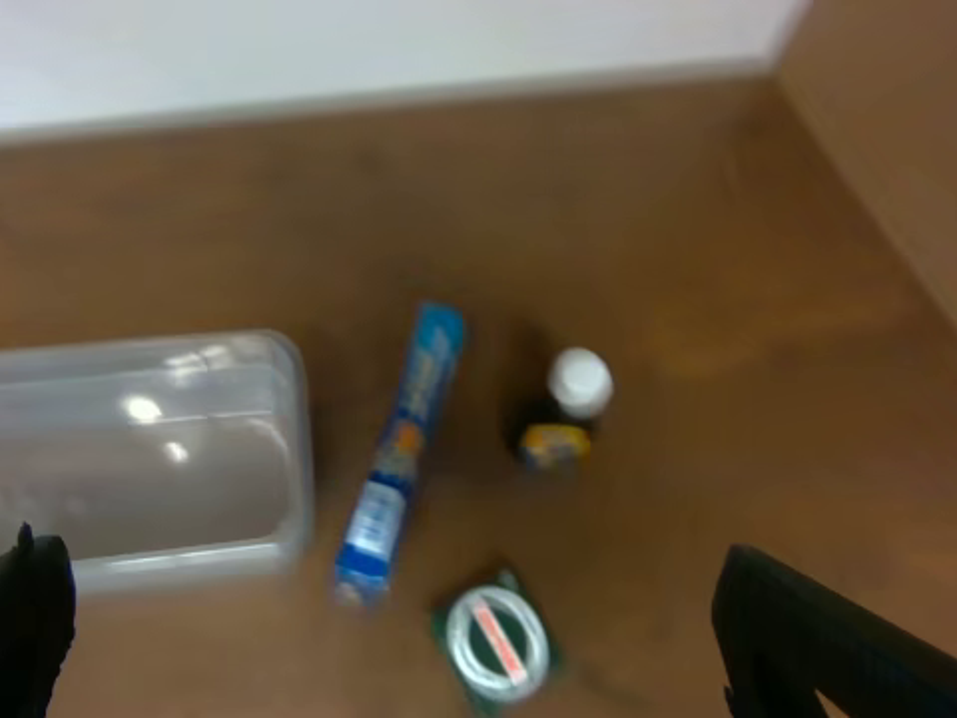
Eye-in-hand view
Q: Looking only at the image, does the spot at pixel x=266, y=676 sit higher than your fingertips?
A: no
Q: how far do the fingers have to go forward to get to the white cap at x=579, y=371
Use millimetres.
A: about 269mm
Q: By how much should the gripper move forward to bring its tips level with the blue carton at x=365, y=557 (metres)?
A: about 0.187m
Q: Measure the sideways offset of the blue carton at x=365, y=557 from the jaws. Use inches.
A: 0.6in to the left
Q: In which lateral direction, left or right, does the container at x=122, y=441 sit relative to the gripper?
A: left
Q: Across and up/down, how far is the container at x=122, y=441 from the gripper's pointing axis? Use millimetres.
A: 197mm to the left; 177mm down
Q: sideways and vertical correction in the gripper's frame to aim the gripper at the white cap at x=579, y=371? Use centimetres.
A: 10.7cm to the right; 9.4cm down
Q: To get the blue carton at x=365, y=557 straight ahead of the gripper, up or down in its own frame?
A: down
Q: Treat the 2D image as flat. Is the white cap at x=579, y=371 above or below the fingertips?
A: above
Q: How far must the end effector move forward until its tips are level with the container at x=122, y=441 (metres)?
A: about 0.323m
